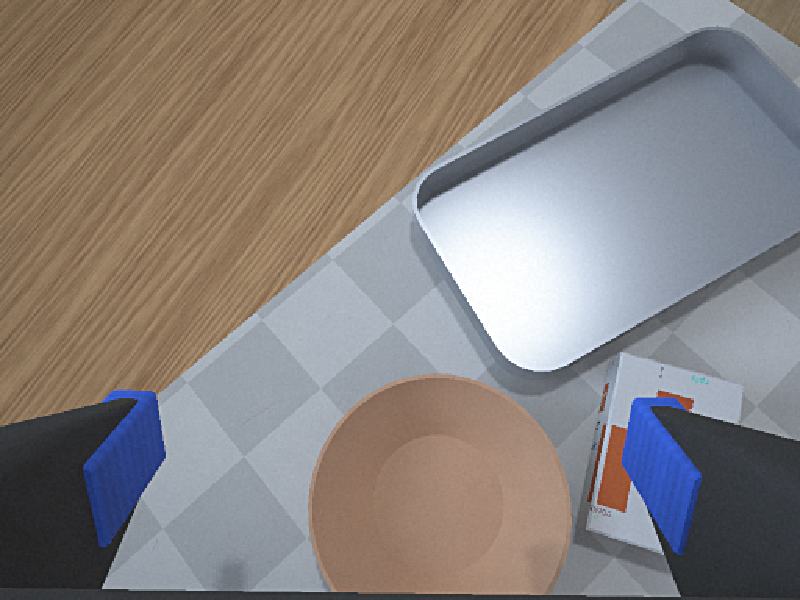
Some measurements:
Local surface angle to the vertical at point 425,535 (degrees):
90
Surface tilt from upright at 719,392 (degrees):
90
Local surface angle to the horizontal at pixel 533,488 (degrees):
44
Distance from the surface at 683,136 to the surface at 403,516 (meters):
0.20
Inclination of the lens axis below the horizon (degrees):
72
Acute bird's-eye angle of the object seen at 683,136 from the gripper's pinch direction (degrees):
29
